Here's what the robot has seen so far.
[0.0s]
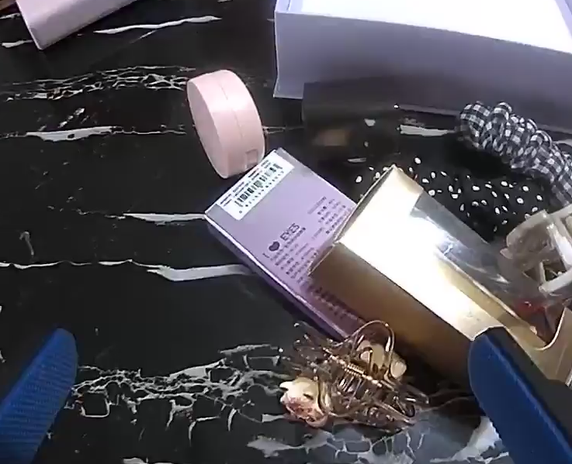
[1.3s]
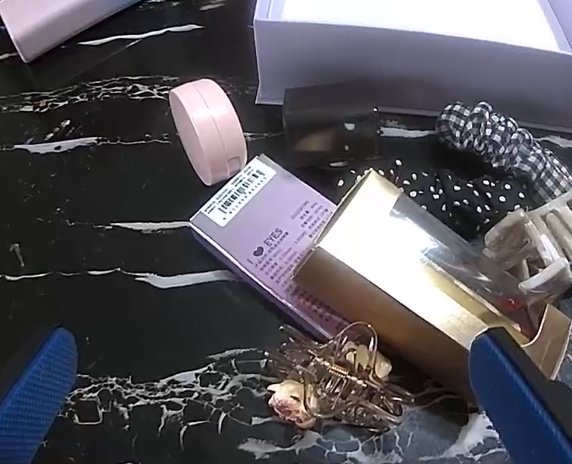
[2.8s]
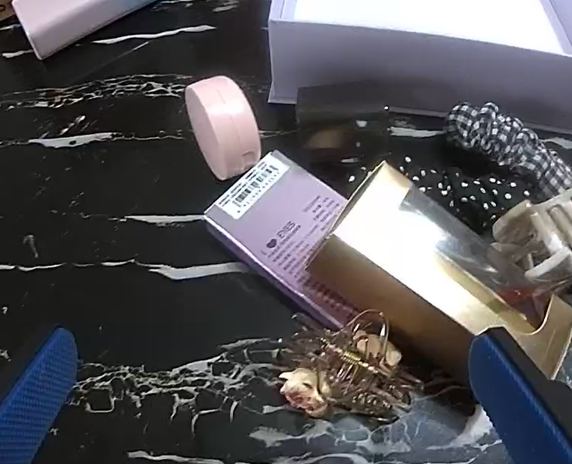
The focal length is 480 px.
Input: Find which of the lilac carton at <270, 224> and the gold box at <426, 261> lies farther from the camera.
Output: The lilac carton.
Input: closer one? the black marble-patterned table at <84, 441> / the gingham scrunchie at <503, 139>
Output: The black marble-patterned table.
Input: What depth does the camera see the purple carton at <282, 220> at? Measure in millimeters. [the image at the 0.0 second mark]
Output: 209 millimetres.
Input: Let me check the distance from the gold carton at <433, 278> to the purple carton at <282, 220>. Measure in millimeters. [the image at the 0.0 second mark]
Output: 81 millimetres.
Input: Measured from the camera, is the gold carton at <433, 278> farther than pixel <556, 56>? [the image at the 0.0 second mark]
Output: No.
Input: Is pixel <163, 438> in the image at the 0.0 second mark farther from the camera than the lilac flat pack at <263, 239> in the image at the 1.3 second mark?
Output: No.
